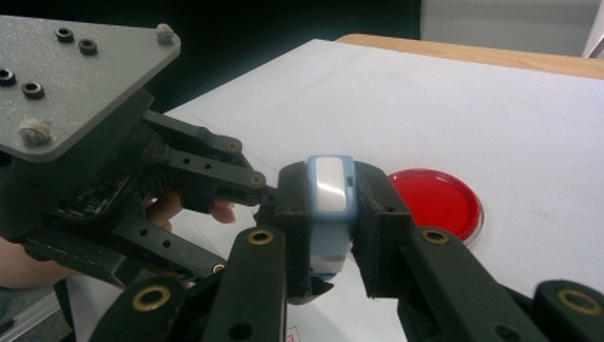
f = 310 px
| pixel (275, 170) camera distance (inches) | 12.4 |
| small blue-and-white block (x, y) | (328, 207) |
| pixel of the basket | Not found |
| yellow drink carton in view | No |
